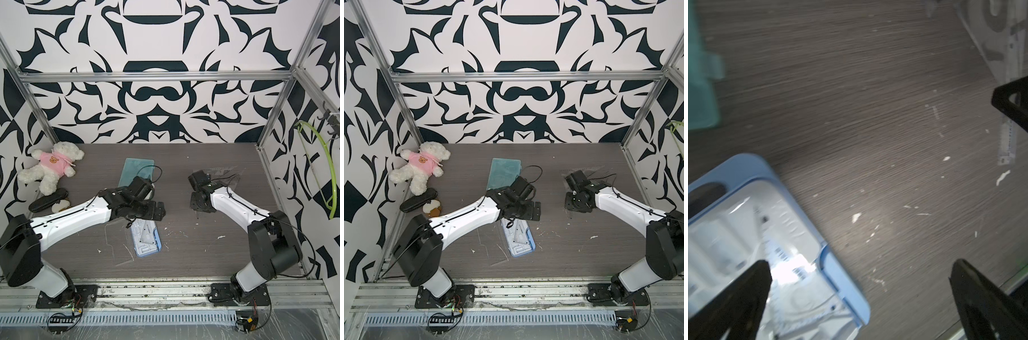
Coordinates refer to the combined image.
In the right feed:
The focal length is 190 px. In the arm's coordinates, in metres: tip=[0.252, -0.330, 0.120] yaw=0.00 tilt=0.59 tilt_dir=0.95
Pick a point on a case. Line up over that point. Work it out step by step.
Case: pixel (753, 165)
Spot straight below the gripper: (817, 218)
Offset right in the image: about -0.055 m
Offset up in the image: about 0.050 m
Image right, in the arm's axes = (cos(yaw), sin(yaw)) = (cos(0.00), sin(0.00)) = (1.000, 0.000)
Image up, in the arm's axes = (-sin(yaw), cos(yaw)) = (0.000, 1.000)
Move = offset right * image right + offset up * image up = -0.055 * (1.000, 0.000) + 0.050 * (0.000, 1.000) = (-0.055, 0.050) m
Target = tip + move = (0.252, -0.330) + (-0.055, 0.050) = (0.197, -0.280) m
Distance to move = sqrt((-0.055)^2 + 0.050^2) = 0.074 m
Lined up to begin with (within 0.02 m)? 0.074 >= 0.02, so no
